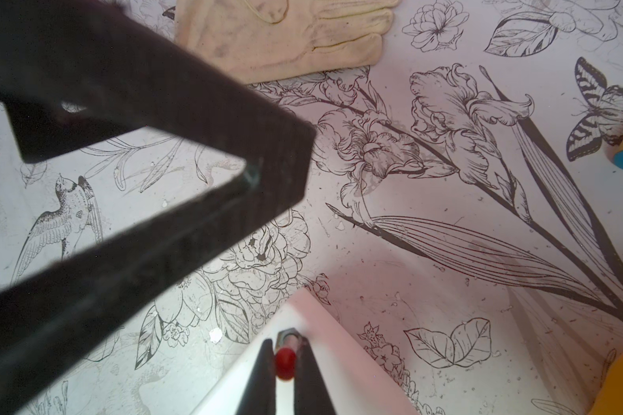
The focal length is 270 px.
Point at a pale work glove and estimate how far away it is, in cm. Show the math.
Location: (273, 25)
Endpoints: (175, 27), (389, 27)
Size in the image = 389 − 175 = 214 px
Physical size ≈ 22.9 cm
Depth = focal length × physical size ÷ size in the image = 270 × 22.9 ÷ 214 = 28.9 cm
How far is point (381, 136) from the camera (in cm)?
25.6
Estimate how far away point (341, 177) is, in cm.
25.2
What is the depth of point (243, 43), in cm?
29.1
